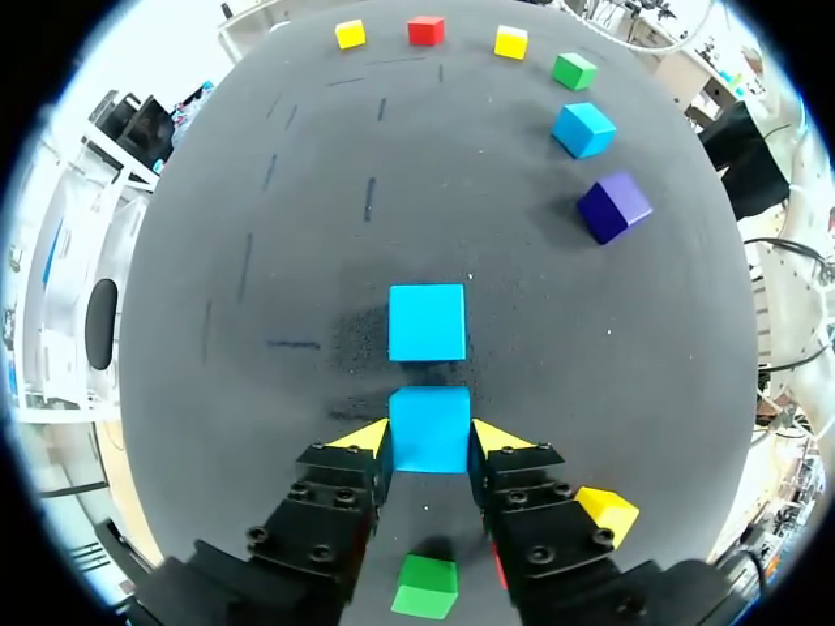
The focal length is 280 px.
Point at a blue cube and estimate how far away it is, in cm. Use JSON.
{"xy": [428, 423], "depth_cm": 9.4}
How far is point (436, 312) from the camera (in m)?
0.107
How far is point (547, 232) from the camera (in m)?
0.142
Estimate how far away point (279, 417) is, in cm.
13.1
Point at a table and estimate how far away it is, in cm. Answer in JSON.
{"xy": [260, 197], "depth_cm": 15.5}
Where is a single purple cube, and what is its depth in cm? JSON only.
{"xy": [612, 205], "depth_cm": 11.4}
